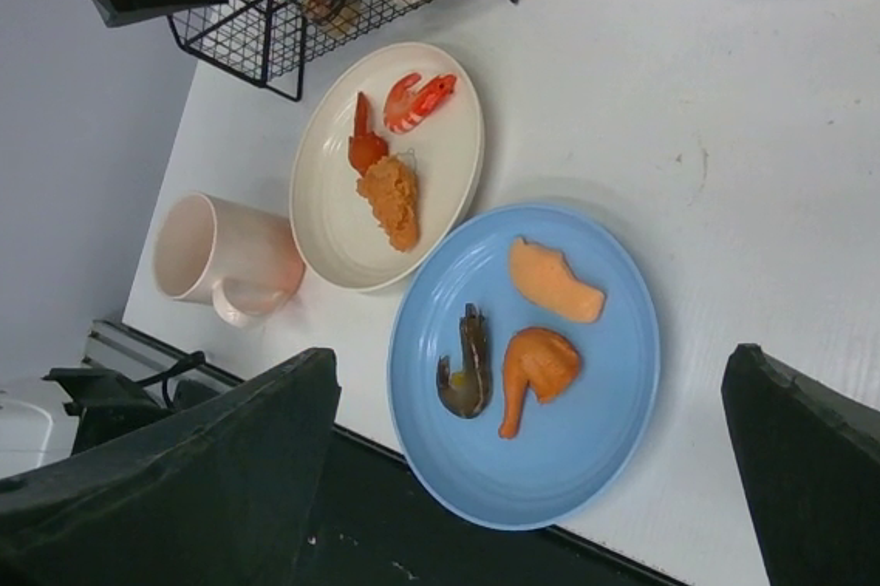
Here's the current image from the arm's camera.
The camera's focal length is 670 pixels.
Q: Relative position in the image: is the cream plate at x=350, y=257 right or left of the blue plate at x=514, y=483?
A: left
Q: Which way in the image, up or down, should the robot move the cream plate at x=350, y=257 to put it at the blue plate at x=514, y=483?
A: down
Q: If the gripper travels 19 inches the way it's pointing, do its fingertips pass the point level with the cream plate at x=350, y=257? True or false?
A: True
